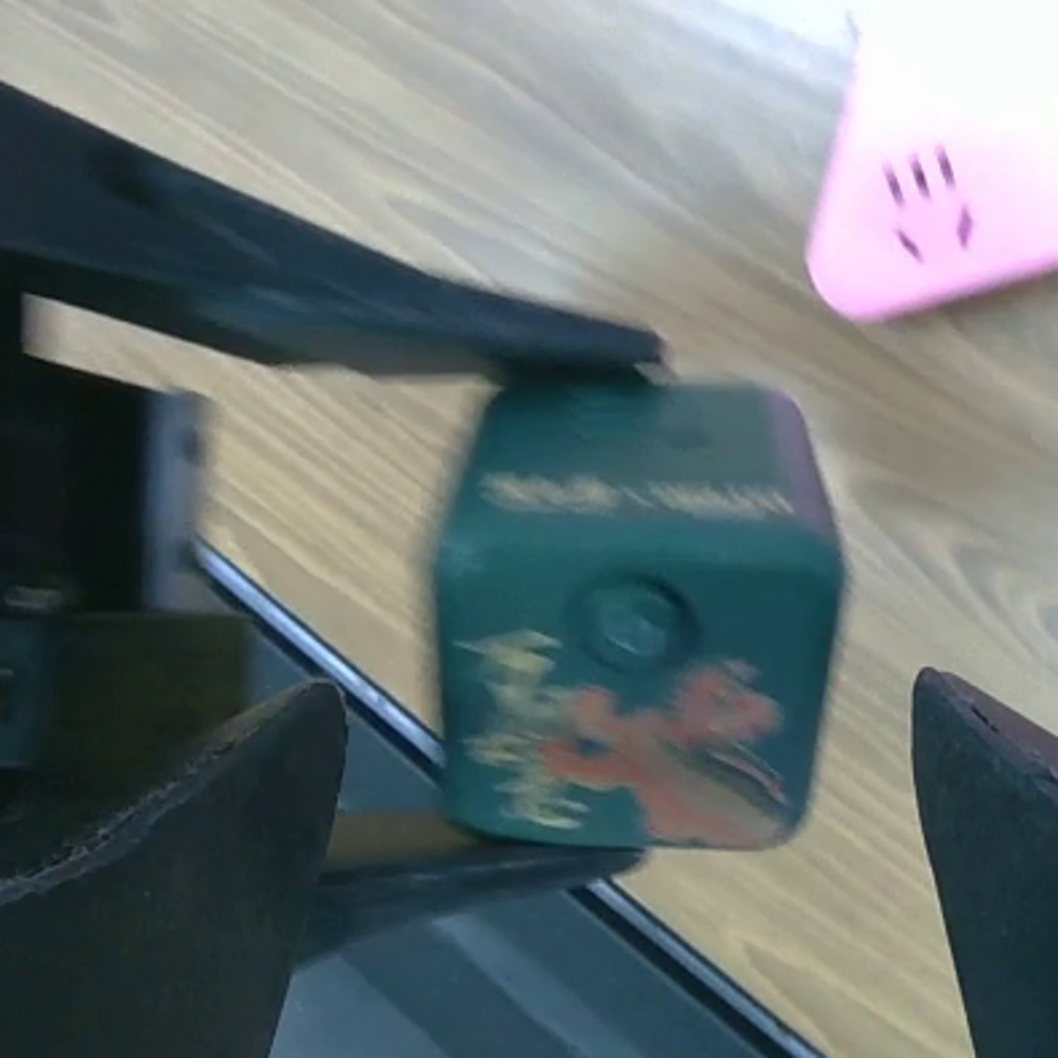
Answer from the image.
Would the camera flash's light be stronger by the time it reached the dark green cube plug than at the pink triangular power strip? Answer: yes
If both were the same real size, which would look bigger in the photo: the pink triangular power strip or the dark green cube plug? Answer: the dark green cube plug
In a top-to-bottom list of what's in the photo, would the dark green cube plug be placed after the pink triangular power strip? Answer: yes
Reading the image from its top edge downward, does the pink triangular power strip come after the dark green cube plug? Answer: no
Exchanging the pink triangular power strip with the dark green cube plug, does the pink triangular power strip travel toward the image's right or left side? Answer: left
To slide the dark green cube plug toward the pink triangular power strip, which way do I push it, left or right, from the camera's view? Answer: right
